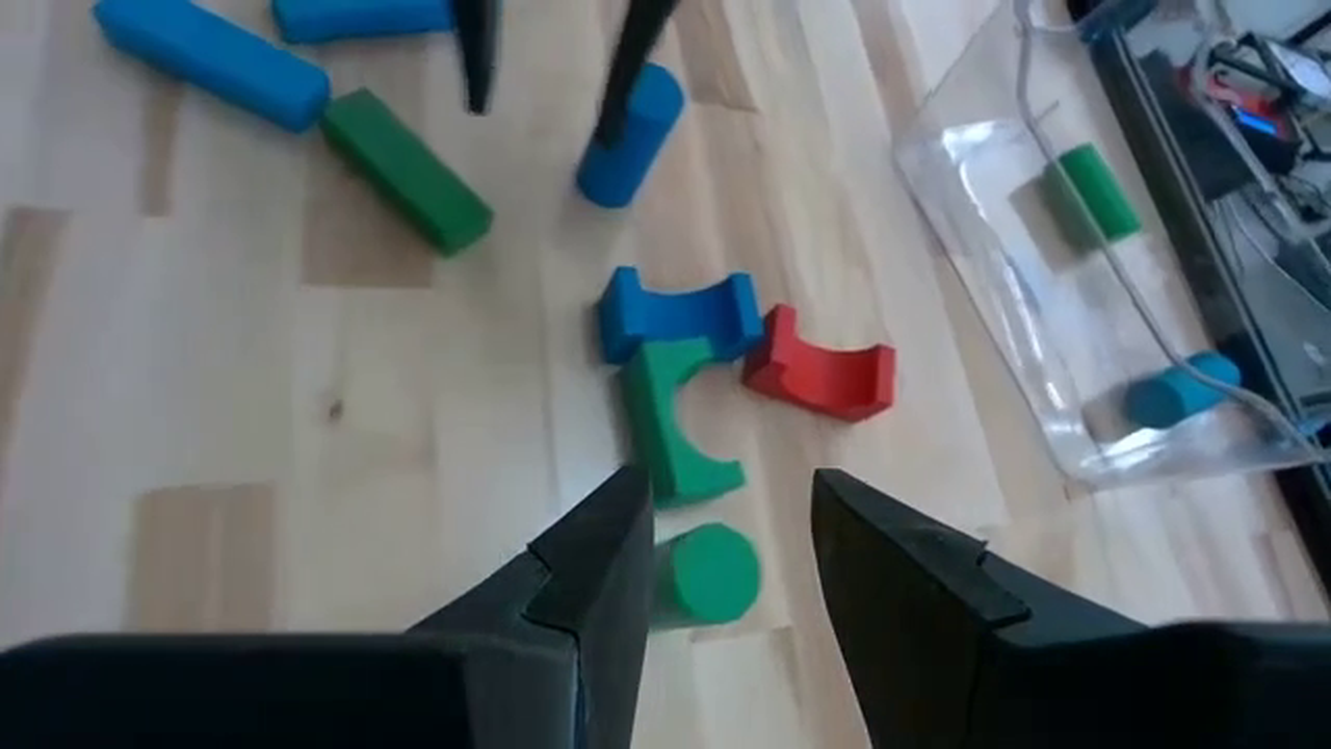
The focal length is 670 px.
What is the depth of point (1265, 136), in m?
1.706
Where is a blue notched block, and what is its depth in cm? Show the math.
Pixel: (710, 313)
Opposite edges: (597, 316), (757, 310)
Size in the image = √((757 − 597)² + (316 − 310)²) = 160 px
Actual size ≈ 6.6 cm
Depth = focal length × actual size ÷ size in the image = 670 × 6.6 ÷ 160 = 27.6 cm
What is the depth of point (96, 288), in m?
0.223
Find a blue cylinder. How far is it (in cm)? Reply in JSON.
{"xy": [1167, 396], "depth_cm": 36.6}
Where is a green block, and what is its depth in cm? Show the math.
Pixel: (367, 134)
Opposite edges: (333, 100), (473, 240)
Size in the image = √((473 − 333)² + (240 − 100)²) = 198 px
Actual size ≈ 7.8 cm
Depth = focal length × actual size ÷ size in the image = 670 × 7.8 ÷ 198 = 26.4 cm
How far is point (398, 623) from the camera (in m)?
0.220
